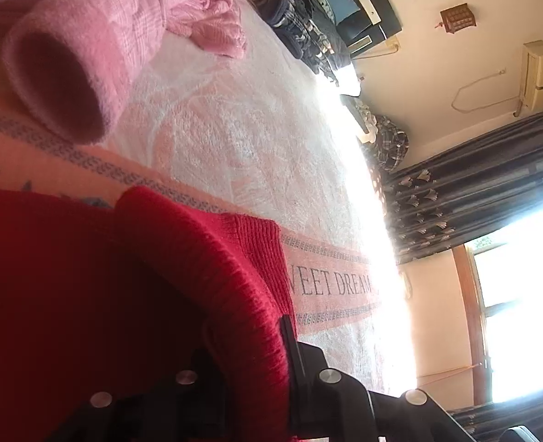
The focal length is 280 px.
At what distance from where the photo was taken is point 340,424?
0.175ft

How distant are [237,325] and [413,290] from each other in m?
2.683

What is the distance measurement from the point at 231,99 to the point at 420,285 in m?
2.504

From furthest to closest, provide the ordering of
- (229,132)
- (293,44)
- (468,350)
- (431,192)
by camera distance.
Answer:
(431,192), (468,350), (293,44), (229,132)

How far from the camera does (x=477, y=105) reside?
6.591 feet

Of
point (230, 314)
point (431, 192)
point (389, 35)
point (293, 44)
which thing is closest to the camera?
point (230, 314)

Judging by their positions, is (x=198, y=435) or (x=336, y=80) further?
(x=336, y=80)

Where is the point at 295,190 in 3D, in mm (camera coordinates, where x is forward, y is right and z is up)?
(467, 41, 51)

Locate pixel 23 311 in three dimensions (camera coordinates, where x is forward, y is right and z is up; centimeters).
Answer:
(10.9, -14.3, -4.8)

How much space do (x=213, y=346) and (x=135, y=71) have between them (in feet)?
0.748

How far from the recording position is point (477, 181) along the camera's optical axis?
84.00 inches

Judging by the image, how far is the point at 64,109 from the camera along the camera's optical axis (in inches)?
5.98

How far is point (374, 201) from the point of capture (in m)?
0.999

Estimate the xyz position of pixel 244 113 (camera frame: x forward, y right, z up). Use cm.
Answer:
(41.8, -4.0, 16.9)

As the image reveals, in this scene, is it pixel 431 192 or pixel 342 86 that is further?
pixel 431 192

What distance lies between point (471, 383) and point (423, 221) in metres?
1.594

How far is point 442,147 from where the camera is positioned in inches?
96.68

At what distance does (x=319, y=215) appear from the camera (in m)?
0.514

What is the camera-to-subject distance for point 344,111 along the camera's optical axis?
4.083ft

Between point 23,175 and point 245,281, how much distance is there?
0.560 ft

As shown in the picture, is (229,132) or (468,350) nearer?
(229,132)

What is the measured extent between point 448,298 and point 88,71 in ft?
8.926

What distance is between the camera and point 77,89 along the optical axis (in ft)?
0.451
